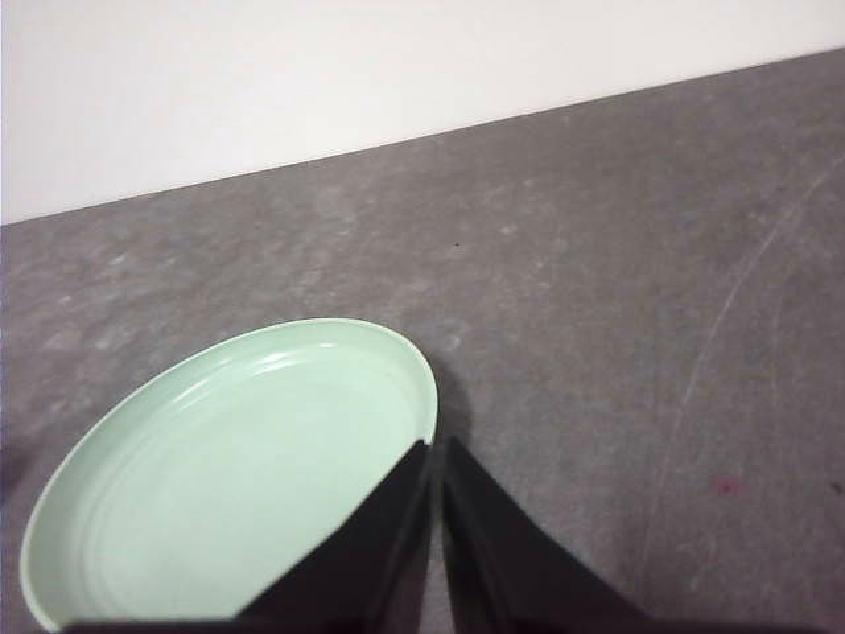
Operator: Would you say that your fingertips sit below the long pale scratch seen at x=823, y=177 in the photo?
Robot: yes
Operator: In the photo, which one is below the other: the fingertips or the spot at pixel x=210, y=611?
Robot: the spot at pixel x=210, y=611
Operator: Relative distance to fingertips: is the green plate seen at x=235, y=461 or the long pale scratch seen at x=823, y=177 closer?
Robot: the green plate
